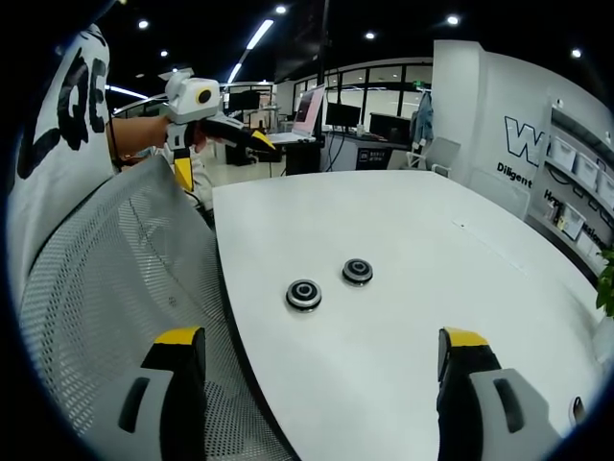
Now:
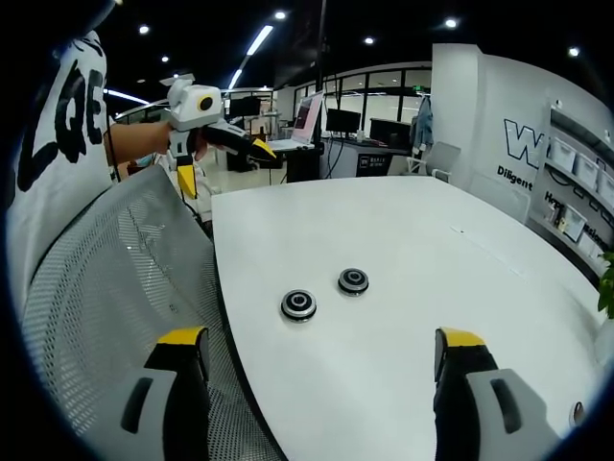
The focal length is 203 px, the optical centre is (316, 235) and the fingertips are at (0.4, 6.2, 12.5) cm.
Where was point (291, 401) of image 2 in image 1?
[296, 392]
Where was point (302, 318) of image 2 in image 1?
[307, 308]
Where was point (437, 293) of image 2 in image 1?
[439, 287]
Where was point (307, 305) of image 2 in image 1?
[312, 295]
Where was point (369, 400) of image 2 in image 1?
[375, 393]
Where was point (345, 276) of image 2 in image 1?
[350, 266]
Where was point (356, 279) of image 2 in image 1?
[360, 269]
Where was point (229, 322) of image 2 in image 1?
[233, 312]
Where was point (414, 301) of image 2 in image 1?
[417, 293]
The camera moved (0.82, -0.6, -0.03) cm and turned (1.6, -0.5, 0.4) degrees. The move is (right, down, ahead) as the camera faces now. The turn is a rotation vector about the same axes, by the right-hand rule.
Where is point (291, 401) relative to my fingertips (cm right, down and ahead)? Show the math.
Same point in image 1: (296, 392)
Lens distortion: too large to triangulate
Depth by eye ≈ 14.7 cm
Right of the camera ≈ -2.5 cm
Down from the camera ≈ 16.1 cm
From the fingertips = (right, down, depth) - fingertips = (-2.5, 16.1, 14.7) - (0.4, 6.2, 12.5) = (-2.9, 9.9, 2.2) cm
Between the fingers? no
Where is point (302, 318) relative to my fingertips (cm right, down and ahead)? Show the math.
Same point in image 1: (307, 308)
Lens distortion: small
Corrected for the turn = (307, 308) rotated by (-1.6, 0.5, -0.4) degrees = (309, 314)
Disparity in x = 309 - 302 = 7 px, too small to triangulate
Depth by eye ≈ 22.8 cm
Right of the camera ≈ -1.6 cm
Down from the camera ≈ 9.9 cm
From the fingertips = (right, down, depth) - fingertips = (-1.6, 9.9, 22.8) - (0.4, 6.2, 12.5) = (-2.0, 3.7, 10.3) cm
Between the fingers? no
